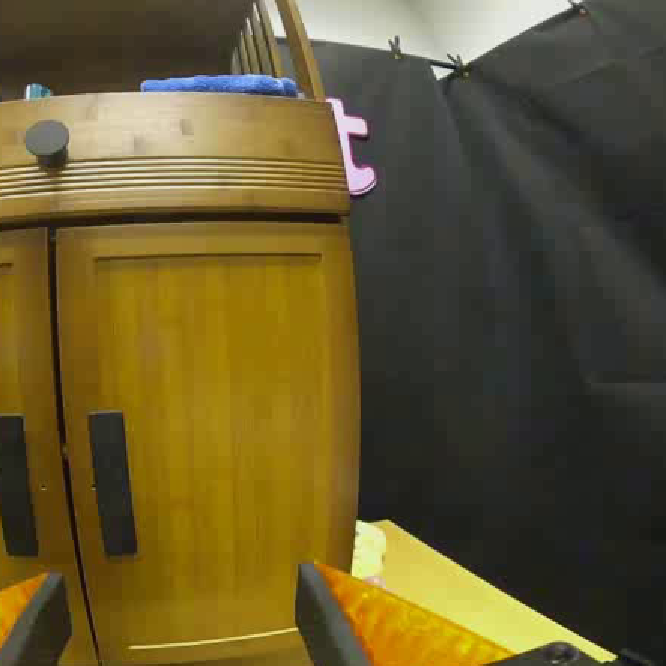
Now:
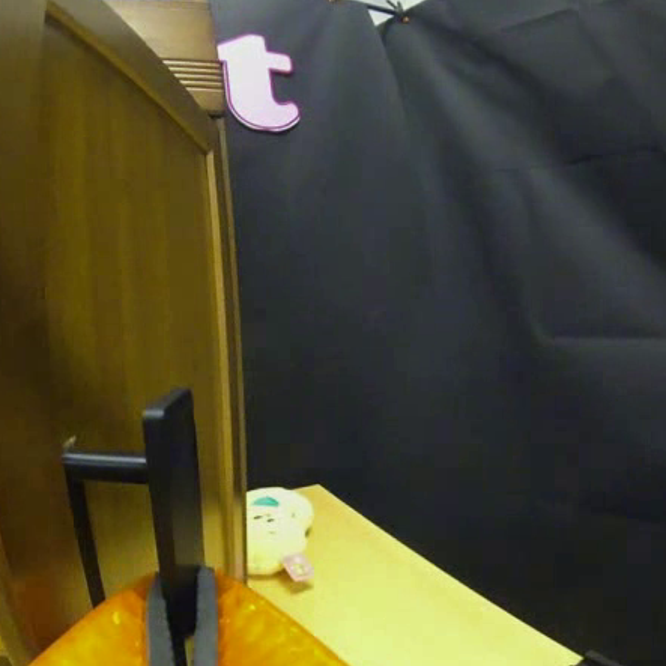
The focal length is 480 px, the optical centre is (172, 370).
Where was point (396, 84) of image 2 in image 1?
[459, 141]
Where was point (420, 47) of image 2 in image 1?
[480, 103]
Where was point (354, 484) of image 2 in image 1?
[420, 517]
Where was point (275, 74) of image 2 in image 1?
[354, 138]
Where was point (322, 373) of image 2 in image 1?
[396, 415]
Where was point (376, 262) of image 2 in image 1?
[445, 313]
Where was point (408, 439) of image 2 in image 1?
[469, 476]
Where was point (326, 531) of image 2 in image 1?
[397, 557]
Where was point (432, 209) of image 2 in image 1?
[494, 263]
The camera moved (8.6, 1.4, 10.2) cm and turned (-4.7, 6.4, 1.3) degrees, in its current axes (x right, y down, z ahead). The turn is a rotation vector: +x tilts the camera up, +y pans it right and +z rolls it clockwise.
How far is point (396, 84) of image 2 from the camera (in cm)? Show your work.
Match in image 1: (459, 141)
Lens distortion: too large to triangulate
Depth ~ 90.1 cm
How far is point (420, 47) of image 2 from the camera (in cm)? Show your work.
Match in image 1: (480, 103)
Lens distortion: too large to triangulate
Depth ~ 83.4 cm
